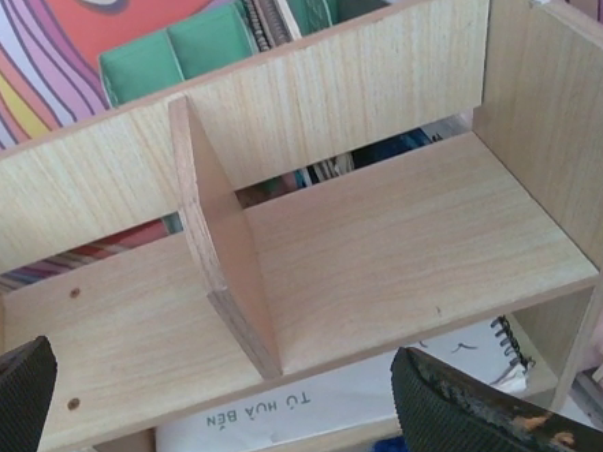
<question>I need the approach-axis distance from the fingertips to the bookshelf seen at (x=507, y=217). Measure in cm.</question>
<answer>16.9 cm.</answer>
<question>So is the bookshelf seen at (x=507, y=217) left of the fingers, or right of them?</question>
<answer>Right.</answer>
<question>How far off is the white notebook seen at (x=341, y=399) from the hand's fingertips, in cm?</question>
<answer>28.5 cm.</answer>
